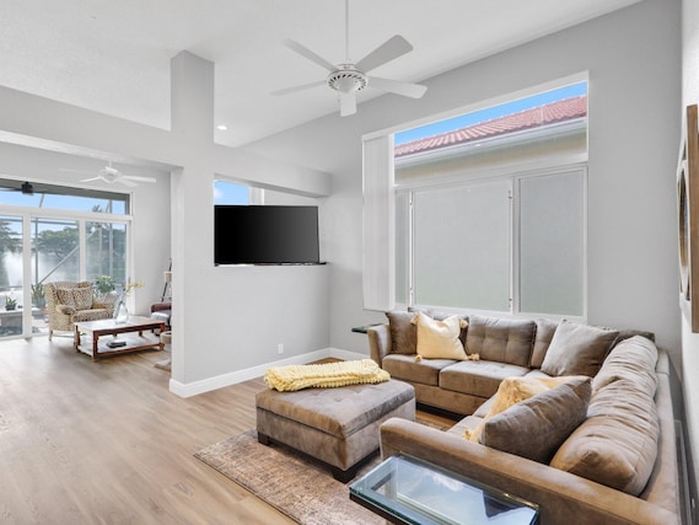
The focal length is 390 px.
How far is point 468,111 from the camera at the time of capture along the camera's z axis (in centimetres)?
396

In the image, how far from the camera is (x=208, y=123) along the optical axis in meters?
3.90

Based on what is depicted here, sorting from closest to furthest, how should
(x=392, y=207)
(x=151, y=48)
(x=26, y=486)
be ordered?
(x=26, y=486)
(x=151, y=48)
(x=392, y=207)

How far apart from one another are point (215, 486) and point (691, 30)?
3524 millimetres

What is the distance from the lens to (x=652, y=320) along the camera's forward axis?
292 cm

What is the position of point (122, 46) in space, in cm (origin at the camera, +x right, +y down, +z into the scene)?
(-211, -201, 361)

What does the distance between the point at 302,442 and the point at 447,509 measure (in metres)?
1.39

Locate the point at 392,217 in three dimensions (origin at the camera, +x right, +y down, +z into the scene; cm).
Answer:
(51, -53, 454)

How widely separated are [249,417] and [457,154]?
328 centimetres

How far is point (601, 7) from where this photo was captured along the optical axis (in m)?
3.07

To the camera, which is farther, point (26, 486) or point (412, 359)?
point (412, 359)

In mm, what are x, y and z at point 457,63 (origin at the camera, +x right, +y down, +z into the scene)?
(1109, -2038, 3950)

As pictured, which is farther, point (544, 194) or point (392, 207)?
point (392, 207)

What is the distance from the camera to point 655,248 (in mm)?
2915

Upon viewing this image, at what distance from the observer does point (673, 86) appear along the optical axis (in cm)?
280

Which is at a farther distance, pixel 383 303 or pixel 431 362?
pixel 383 303

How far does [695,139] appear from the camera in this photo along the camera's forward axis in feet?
4.18

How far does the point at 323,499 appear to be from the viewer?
2.13m

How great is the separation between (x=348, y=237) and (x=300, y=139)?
175 cm

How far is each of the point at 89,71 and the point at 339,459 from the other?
4.55 m

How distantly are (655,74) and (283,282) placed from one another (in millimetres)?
3913

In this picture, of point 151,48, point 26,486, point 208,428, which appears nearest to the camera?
point 26,486

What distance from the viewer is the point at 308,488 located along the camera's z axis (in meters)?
2.23
